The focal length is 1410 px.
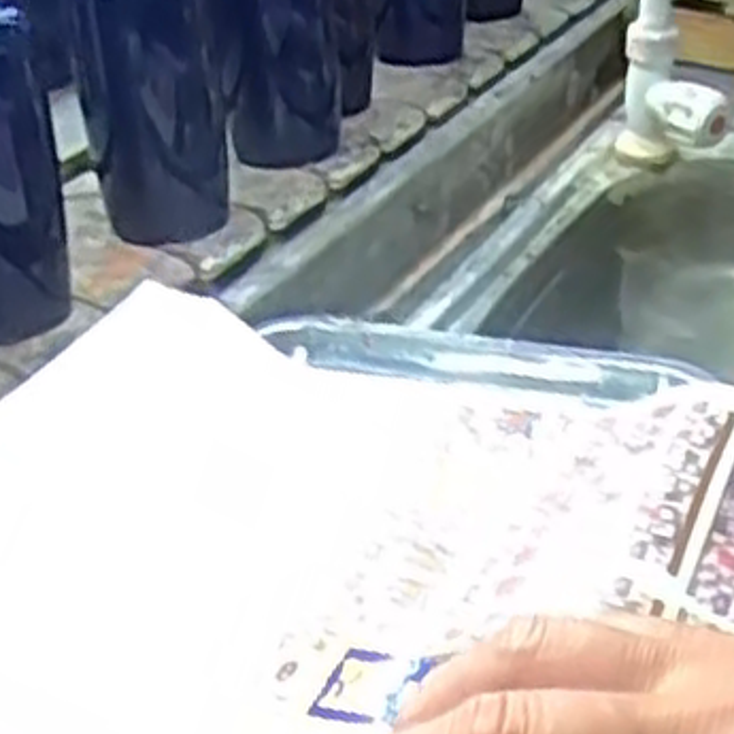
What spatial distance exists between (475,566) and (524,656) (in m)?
0.309

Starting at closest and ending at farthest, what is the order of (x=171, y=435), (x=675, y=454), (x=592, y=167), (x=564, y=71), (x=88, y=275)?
(x=675, y=454) → (x=171, y=435) → (x=88, y=275) → (x=592, y=167) → (x=564, y=71)

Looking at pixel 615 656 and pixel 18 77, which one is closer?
pixel 615 656

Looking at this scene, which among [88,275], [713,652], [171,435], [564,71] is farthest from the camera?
[564,71]

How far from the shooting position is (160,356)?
70.7cm

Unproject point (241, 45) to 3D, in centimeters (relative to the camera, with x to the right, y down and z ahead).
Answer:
(-8.3, -21.2, 94.9)

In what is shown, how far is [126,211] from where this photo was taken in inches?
35.30

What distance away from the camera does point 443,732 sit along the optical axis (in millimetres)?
241

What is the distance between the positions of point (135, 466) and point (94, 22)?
31.7 cm

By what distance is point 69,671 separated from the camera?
1.707ft

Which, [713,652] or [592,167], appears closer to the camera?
[713,652]

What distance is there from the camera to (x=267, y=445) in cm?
67.4

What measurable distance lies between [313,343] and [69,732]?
29.2cm

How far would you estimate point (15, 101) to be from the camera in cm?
73.6

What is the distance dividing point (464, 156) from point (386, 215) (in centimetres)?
14.3

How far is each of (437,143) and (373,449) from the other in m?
0.377

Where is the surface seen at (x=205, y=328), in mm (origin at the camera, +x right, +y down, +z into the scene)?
(-83, -19, 731)

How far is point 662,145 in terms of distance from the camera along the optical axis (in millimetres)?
1005

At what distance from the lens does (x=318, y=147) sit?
3.387 feet

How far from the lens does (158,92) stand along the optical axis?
2.835 feet

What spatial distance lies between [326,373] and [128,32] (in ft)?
0.840

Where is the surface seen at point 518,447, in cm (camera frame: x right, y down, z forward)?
(6.9, 3.7, 64.6)

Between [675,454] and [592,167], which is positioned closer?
[675,454]
